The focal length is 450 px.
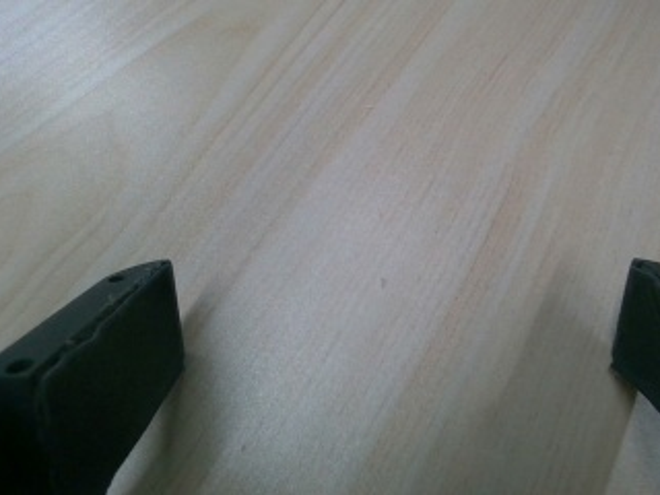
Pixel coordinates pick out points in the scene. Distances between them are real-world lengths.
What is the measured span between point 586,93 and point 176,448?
0.466ft

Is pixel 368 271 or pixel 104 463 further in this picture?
pixel 368 271

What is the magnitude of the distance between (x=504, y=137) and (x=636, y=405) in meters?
0.075

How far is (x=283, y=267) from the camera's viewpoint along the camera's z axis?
4.36 inches

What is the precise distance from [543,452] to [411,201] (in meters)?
0.065

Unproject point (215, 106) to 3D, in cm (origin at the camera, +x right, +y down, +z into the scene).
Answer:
(-3.4, -4.2, 13.5)

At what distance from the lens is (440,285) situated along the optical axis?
0.107 meters

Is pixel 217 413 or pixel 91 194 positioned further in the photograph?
pixel 91 194

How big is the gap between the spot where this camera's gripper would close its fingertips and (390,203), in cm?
2.0

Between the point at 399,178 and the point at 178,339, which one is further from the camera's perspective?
the point at 399,178

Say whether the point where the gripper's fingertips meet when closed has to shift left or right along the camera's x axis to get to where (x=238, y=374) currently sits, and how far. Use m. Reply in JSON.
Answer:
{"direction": "left", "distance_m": 0.036}

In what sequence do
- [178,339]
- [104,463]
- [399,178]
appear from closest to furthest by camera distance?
[104,463] < [178,339] < [399,178]

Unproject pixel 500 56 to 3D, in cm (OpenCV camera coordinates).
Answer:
(5.3, -6.0, 13.7)

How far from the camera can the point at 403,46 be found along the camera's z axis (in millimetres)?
143

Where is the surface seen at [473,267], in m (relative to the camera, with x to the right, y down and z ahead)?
(0.035, 0.005, 0.109)

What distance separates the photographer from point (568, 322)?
0.332 ft

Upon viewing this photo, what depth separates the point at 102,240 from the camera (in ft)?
0.381

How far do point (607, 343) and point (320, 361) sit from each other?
0.066 metres

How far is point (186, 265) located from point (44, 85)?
0.080m

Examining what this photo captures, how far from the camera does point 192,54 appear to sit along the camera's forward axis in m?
0.144

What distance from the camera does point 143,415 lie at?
0.077 m

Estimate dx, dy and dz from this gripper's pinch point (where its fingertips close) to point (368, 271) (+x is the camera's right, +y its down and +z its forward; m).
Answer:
(-0.006, -0.002, -0.003)

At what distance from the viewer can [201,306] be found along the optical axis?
0.107 meters

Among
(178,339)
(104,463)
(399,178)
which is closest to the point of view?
(104,463)

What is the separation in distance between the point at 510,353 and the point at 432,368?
1.8cm

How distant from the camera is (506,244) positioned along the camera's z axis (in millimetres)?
111

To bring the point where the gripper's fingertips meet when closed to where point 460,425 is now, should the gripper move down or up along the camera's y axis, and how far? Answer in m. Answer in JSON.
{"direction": "down", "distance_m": 0.030}
